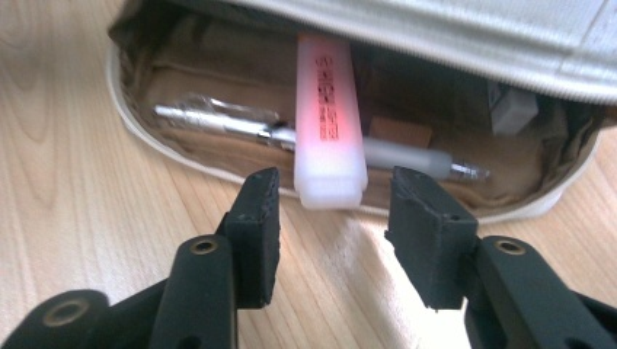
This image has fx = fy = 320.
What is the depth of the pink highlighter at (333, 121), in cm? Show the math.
True size ≈ 2.5 cm
Edge pixels: (296, 121), (360, 121)
Size in the image = 360 − 296 = 64 px
Depth = focal length × true size / size in the image = 320 × 2.5 / 64 = 12.5 cm
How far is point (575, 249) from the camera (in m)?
0.130
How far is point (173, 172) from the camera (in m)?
0.152
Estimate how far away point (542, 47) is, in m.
0.085
